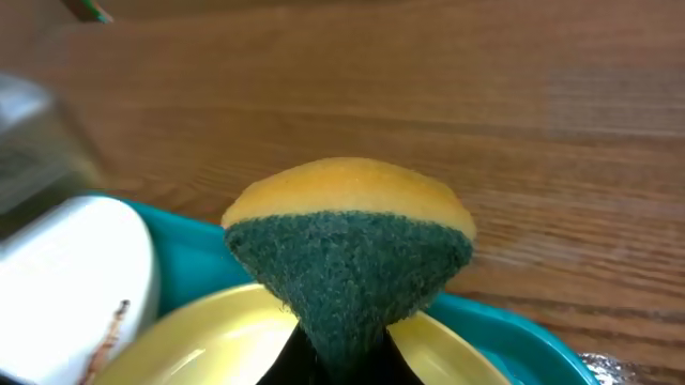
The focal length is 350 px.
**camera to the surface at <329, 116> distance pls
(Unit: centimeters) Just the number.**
27.4

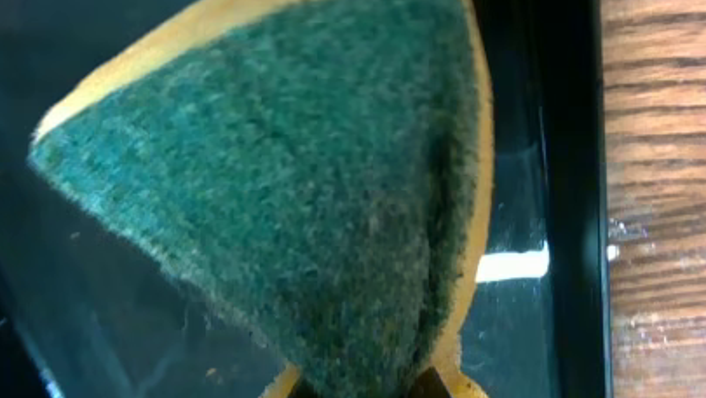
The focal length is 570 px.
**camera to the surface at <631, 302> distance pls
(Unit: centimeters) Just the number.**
15.1

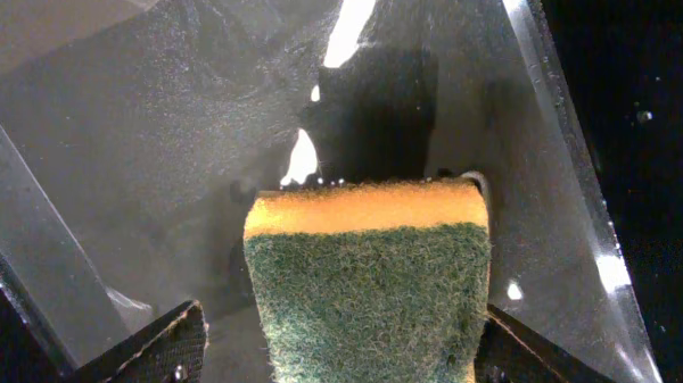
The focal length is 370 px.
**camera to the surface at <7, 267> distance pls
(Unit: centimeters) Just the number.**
11.8

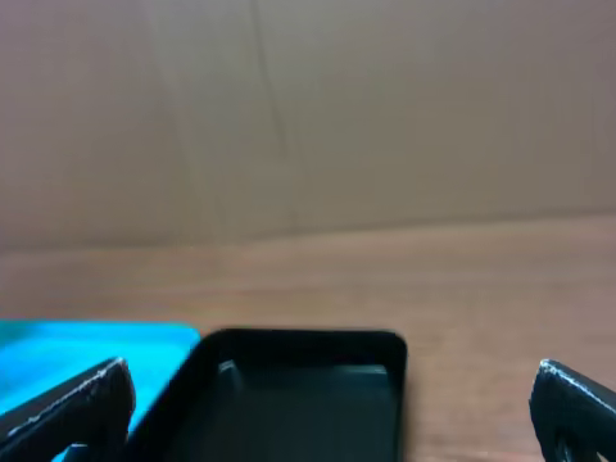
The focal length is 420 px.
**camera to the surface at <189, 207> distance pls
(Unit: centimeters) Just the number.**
68.8

